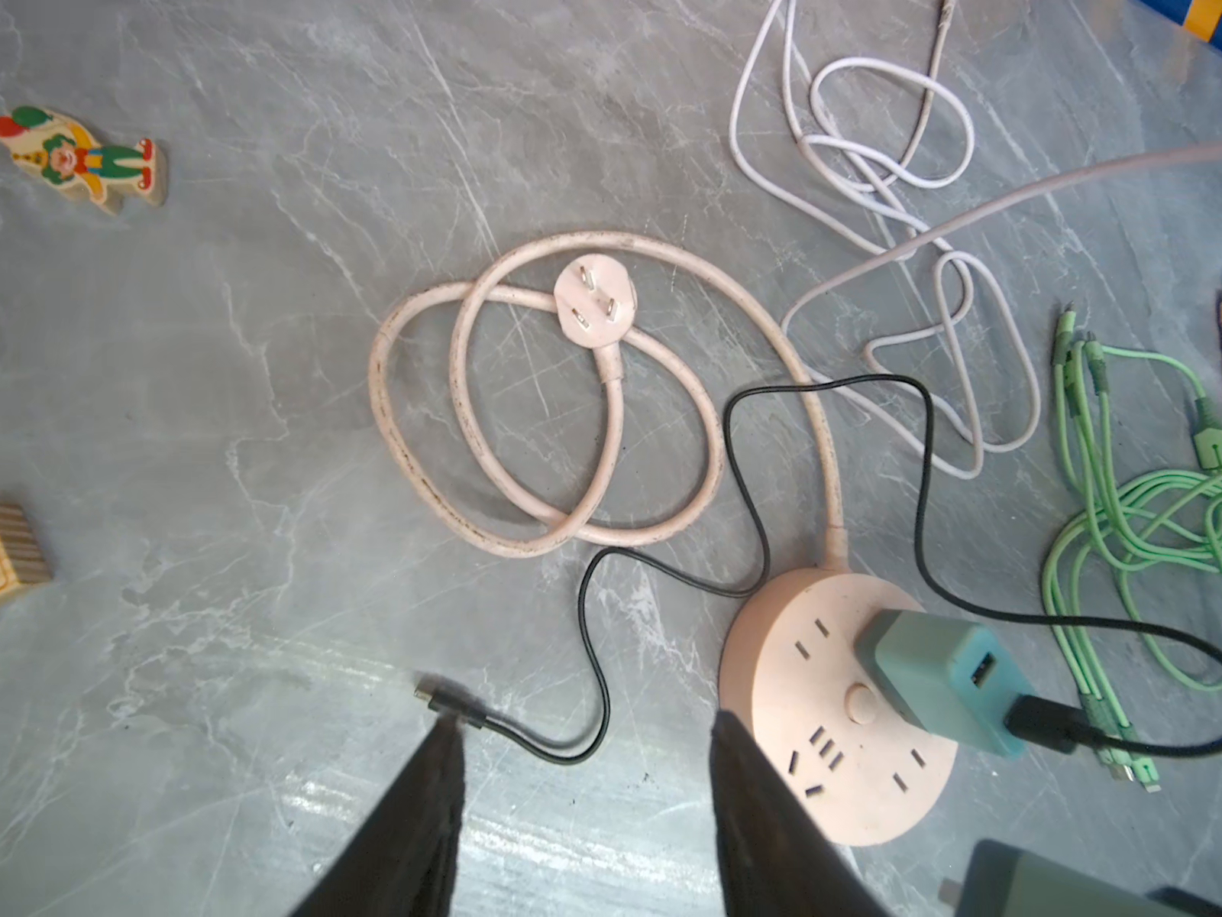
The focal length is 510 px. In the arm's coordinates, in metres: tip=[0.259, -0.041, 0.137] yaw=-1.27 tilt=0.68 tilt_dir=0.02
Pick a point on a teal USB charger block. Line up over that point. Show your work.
Teal USB charger block: pixel (945, 673)
Spot straight below the gripper: (515, 634)
Error right in the image ≈ 0.139 m
Error up in the image ≈ -0.007 m
Image right, in the arm's axes = (cos(yaw), sin(yaw)) = (cos(-1.27), sin(-1.27)) = (0.296, -0.955)
Image up, in the arm's axes = (-sin(yaw), cos(yaw)) = (0.955, 0.296)
Move = error right × image right + error up × image up = 0.139 × (0.296, -0.955) + (-0.007) × (0.955, 0.296) = (0.034, -0.135) m
Goal = tip + move = (0.259, -0.041) + (0.034, -0.135) = (0.293, -0.176) m
Length of the move = √(0.034² + (-0.135)²) = 0.139 m
Lined up to begin with (within 0.02 m)? 0.139 ≥ 0.02, so no
